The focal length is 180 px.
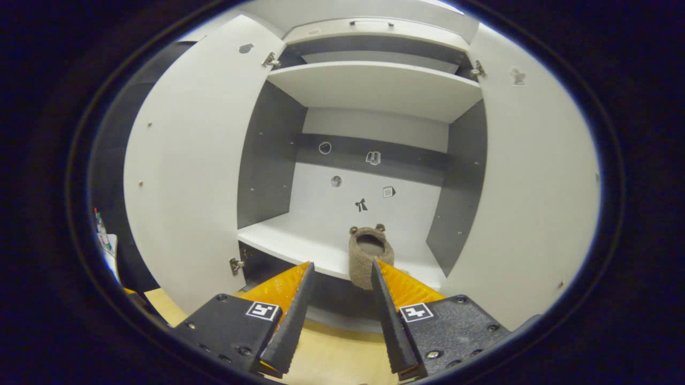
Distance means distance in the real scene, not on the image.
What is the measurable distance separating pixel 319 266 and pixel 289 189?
0.375 metres

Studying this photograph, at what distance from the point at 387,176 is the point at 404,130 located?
0.175 metres

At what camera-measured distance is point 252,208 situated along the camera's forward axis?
0.408 meters

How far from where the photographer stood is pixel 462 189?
312 mm

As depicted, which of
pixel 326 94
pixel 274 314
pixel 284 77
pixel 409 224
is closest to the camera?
pixel 274 314

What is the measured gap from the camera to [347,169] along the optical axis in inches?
21.34

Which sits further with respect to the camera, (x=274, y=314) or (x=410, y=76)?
(x=410, y=76)

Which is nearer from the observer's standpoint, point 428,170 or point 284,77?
point 284,77

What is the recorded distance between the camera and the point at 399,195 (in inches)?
19.92

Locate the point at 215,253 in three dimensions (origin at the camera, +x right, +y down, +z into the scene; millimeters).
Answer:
(-285, 144, 282)

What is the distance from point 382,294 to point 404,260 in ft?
1.027

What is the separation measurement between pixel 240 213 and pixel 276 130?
276 millimetres

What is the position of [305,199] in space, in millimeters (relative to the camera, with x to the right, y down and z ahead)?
(-132, 12, 596)

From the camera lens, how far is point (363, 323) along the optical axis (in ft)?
1.057

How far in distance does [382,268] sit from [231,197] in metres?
0.348

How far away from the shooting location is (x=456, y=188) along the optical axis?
13.62 inches

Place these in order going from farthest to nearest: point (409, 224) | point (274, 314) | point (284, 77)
point (409, 224)
point (284, 77)
point (274, 314)

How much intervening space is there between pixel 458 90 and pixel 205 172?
20.94 inches

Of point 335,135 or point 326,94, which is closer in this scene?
point 326,94

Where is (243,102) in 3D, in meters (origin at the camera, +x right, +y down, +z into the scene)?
(-0.217, -0.233, 0.271)

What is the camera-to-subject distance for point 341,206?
0.563 m

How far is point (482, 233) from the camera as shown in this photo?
0.182 meters

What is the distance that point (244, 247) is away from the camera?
384 millimetres
